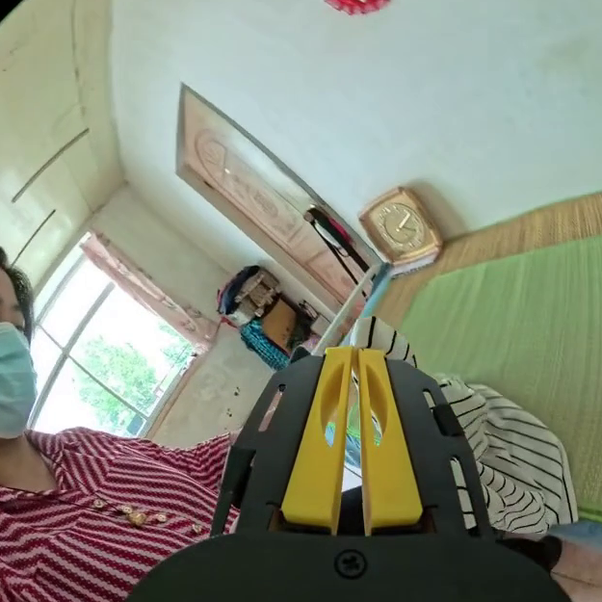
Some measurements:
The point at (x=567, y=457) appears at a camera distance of 0.7 feet.
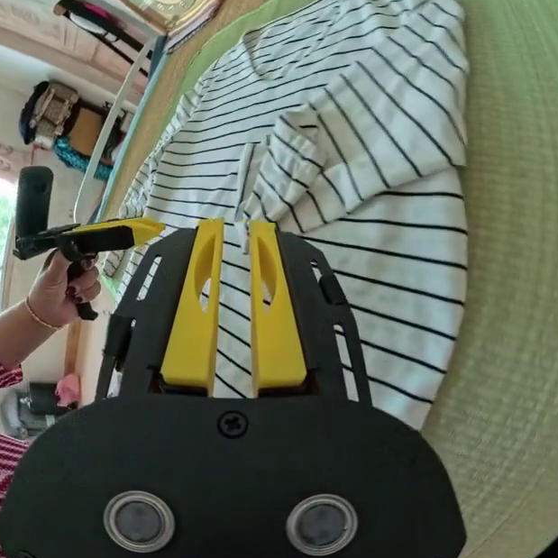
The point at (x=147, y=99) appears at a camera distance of 2.0 feet.
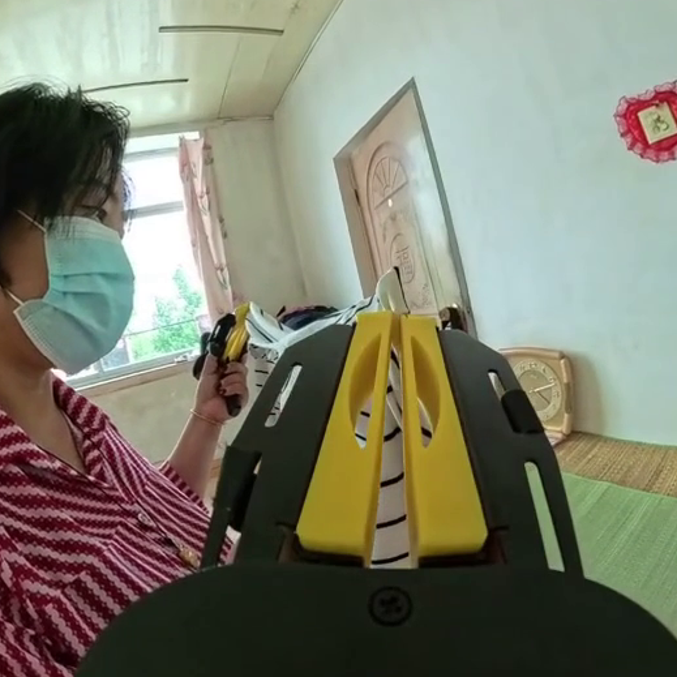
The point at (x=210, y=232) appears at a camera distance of 9.4 feet.
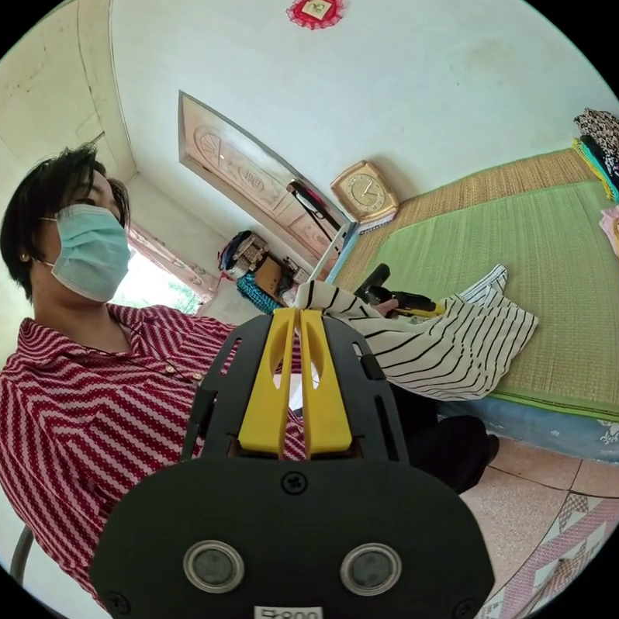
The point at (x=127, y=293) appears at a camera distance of 8.2 feet.
